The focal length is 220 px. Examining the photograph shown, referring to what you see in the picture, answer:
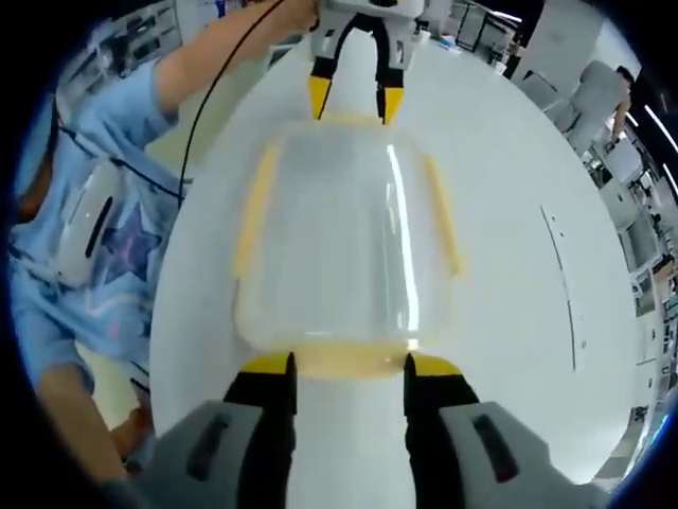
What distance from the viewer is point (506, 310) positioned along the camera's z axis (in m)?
0.208

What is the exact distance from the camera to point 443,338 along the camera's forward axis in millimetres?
191

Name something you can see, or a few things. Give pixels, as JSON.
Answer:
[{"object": "blue shirt", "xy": [121, 115]}, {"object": "side latches", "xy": [252, 223]}]

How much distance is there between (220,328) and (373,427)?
166 millimetres

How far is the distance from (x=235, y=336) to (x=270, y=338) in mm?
35

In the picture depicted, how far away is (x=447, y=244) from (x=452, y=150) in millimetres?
186

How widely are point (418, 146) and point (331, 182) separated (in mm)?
157

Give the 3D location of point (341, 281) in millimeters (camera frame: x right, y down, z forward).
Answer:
(-9, 22, 204)

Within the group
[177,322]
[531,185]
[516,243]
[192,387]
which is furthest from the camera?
[531,185]

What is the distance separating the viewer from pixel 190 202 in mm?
228

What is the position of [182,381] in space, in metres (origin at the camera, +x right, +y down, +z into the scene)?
(-0.168, 0.122, 0.148)

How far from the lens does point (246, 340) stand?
0.175 meters

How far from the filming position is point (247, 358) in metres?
0.169

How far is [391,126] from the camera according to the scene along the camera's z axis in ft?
1.026

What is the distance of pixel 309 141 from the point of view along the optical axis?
0.914ft

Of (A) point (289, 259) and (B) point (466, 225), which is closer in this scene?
(A) point (289, 259)

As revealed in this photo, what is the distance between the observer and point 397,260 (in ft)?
0.717

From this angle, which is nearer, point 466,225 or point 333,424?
point 333,424
